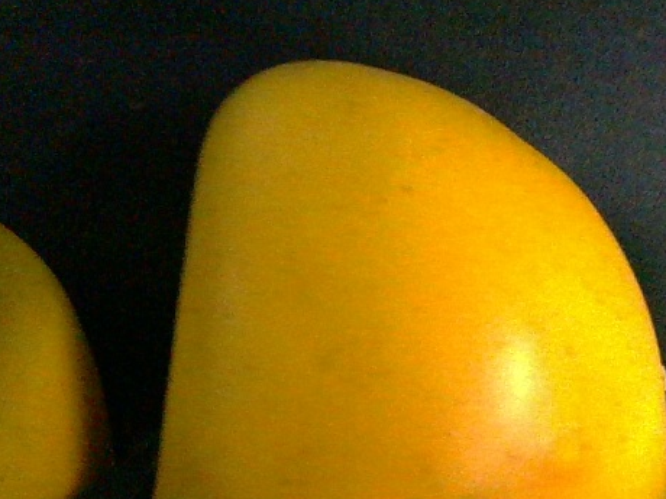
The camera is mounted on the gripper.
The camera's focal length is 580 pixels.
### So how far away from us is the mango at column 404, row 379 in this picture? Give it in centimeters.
5.9 cm.

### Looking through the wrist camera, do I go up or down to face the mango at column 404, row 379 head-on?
Up.

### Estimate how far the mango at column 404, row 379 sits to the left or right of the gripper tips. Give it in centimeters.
Left by 0.6 cm.

